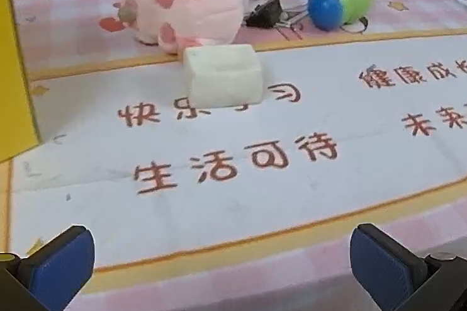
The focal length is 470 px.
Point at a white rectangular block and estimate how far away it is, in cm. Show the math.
Position in the image: (223, 75)
Endpoints: (184, 79), (264, 71)
Span in pixels = sqrt((264 - 184)**2 + (79 - 71)**2) = 80 px
Real span ~ 5.7 cm
Distance = focal length * real span / span in pixels = 470 * 5.7 / 80 = 33.5 cm
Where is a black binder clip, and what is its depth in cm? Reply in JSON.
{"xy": [266, 12], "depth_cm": 43.5}
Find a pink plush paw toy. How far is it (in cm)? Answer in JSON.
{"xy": [191, 2], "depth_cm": 35.7}
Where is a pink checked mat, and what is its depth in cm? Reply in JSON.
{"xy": [285, 207], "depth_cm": 26.6}
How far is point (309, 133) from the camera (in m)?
0.321
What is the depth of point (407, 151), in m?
0.311
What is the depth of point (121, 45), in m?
0.408
